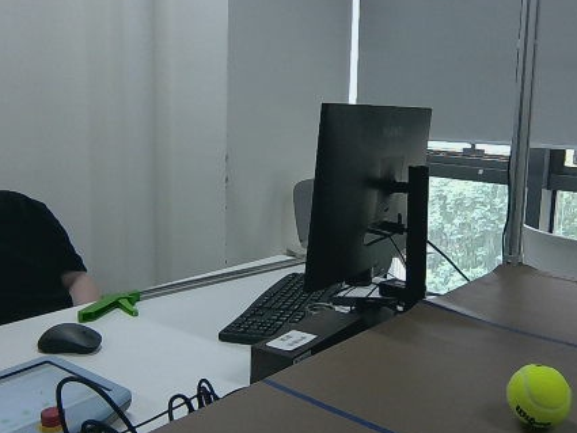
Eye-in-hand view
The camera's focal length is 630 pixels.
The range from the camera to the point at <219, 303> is 1.4 meters.
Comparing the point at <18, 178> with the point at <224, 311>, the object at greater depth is the point at <18, 178>.
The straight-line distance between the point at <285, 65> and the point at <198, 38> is 0.4 meters.
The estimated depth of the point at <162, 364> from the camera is 1.1 meters.
